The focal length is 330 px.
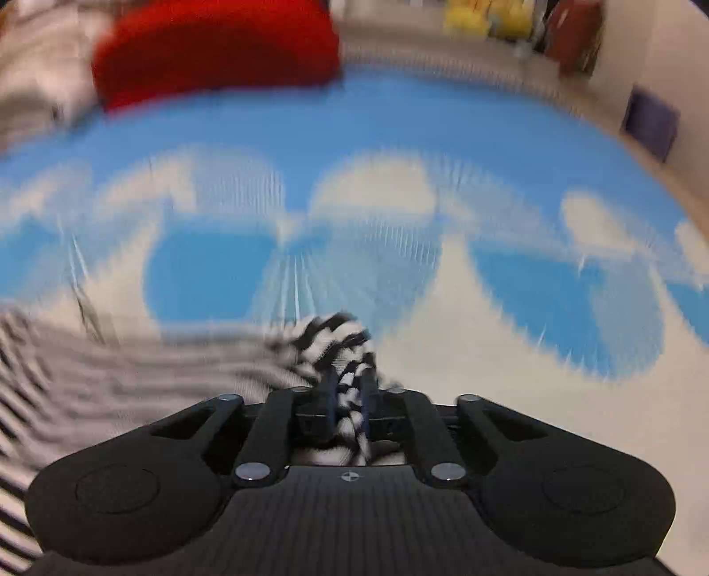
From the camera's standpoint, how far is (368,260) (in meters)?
0.269

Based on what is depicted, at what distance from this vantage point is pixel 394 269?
26.4cm

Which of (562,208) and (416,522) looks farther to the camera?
(562,208)

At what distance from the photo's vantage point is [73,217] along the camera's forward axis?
30.5 cm

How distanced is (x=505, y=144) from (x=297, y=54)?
16.44 inches

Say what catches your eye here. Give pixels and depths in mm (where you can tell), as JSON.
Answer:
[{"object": "garment", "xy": [132, 367]}, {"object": "bedspread", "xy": [443, 110], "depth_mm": 566}]

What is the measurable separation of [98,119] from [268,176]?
2.182 ft

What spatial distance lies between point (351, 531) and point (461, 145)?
51.4 centimetres

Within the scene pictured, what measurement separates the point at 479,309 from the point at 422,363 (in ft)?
0.223

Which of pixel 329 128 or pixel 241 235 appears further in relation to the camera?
pixel 329 128

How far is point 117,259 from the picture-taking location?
26.0 cm

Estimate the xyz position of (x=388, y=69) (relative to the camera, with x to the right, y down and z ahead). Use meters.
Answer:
(0.104, -0.678, 0.828)

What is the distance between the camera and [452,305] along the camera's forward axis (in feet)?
0.790

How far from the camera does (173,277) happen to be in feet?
0.815

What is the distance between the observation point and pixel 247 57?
50.3 cm

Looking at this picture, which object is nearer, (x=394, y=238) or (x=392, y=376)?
(x=392, y=376)

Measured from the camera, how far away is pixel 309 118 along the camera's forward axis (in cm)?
48.8

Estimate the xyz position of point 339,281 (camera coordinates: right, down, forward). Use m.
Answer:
(-0.011, -0.011, 0.252)
